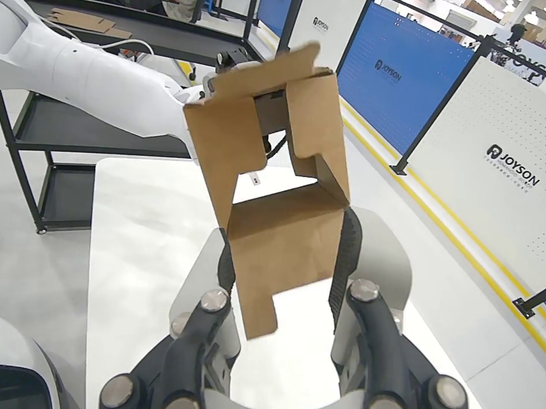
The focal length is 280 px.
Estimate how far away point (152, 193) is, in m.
0.544
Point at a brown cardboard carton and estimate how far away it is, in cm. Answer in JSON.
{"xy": [283, 239], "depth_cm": 16.8}
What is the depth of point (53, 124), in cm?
78.8
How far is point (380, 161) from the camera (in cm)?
208.4
